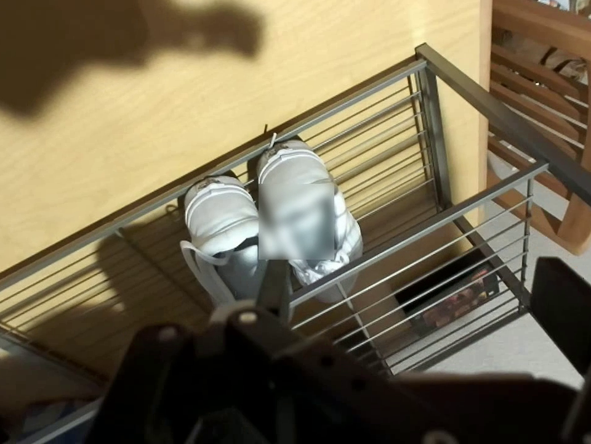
1. How far is the point at x=334, y=216 from me, looking through this camera (centimeters)?
Around 49.5 cm.
2. Determine the distance from the point at x=40, y=192 to the point at x=59, y=272. Give it in centimeters.
About 12.5 cm, straight-line.
3. What is the depth value of the point at x=160, y=234 (centimeters)?
Looks like 57.7 cm.
4. What's the range from the camera to the point at x=59, y=272 (centimeters)?
It's about 56.6 cm away.
5. From where this photo was taken, how far away is the point at x=300, y=216 (centimeters)?
Around 48.0 cm.
